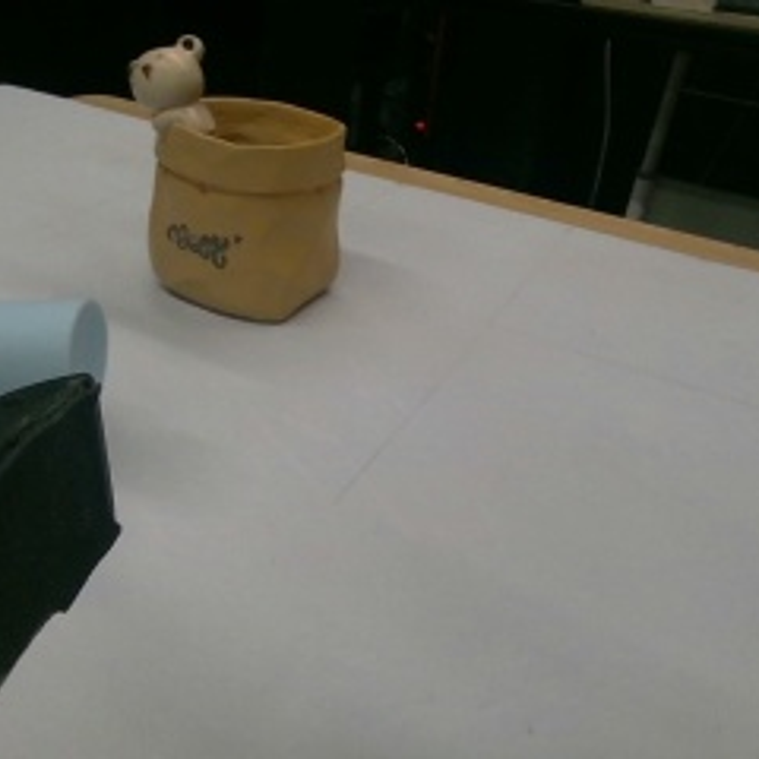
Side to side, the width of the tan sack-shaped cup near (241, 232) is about 7.6 cm.
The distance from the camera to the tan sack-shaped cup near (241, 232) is 27.2 cm.
